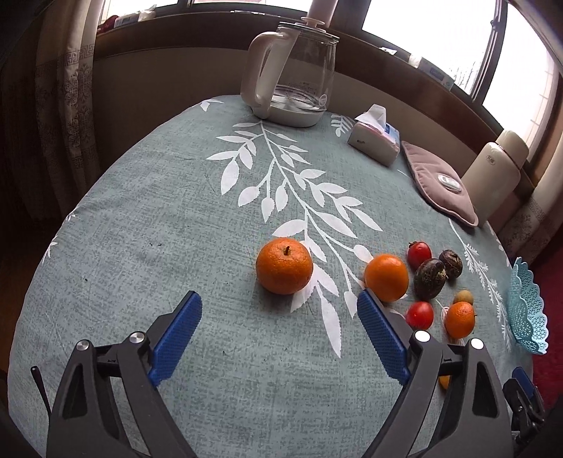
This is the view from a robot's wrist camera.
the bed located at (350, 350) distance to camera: no bed visible
stemmed orange pixel: (284, 266)
depth at the point at (199, 327): 12.1 centimeters
